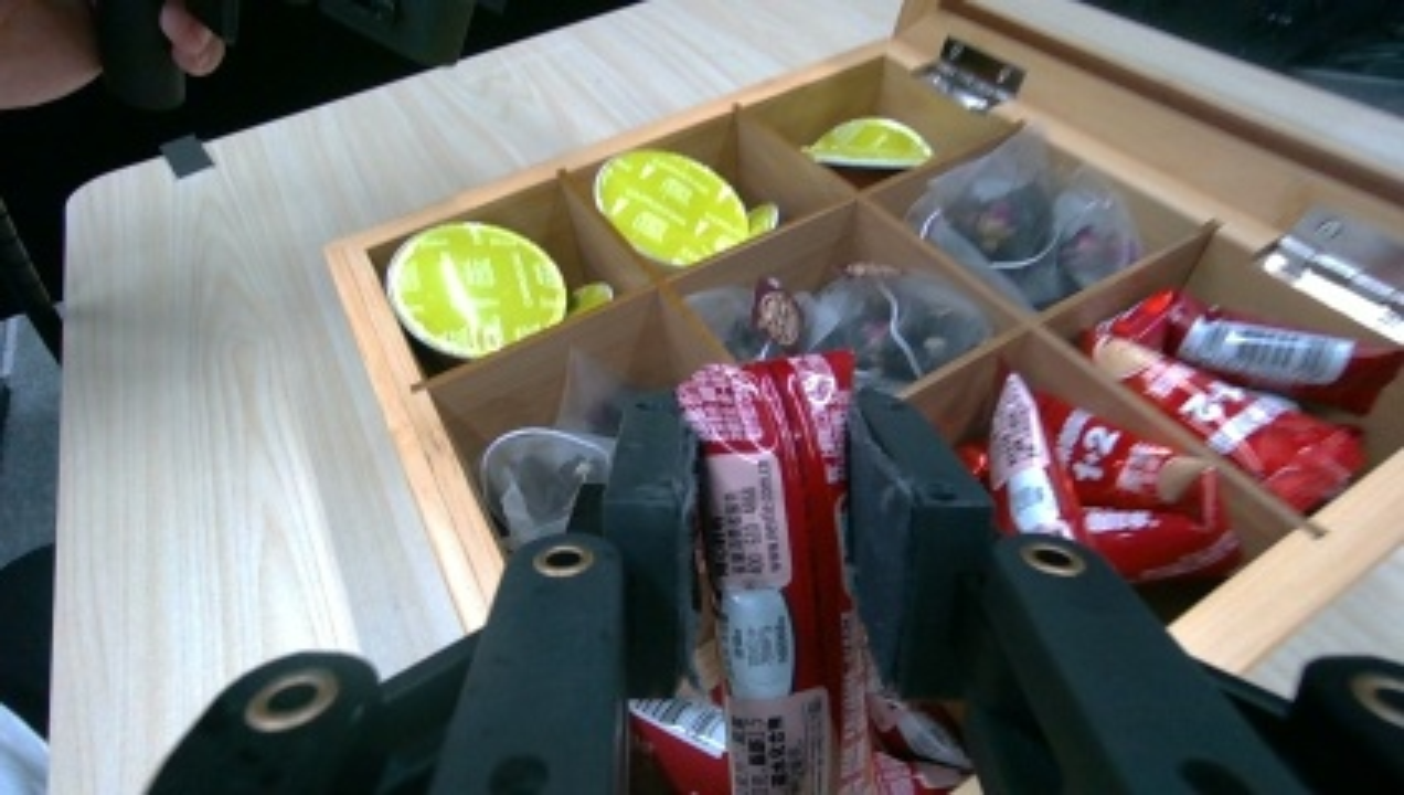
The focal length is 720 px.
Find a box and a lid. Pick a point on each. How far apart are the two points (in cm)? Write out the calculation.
Box: pixel (1216, 173), depth ≈ 20.4 cm
Lid: pixel (475, 286), depth ≈ 21.9 cm
Offset across the image ≈ 21.9 cm
Depth offset = 21.9 − 20.4 = 1.5 cm
Total distance = √(offset across the image² + depth offset²) = √(21.9² + 1.5²) = 22.0 cm
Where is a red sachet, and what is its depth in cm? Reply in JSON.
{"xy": [1322, 369], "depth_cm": 17.4}
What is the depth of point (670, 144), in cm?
25.5
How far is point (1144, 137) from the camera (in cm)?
21.8
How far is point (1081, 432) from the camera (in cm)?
16.8
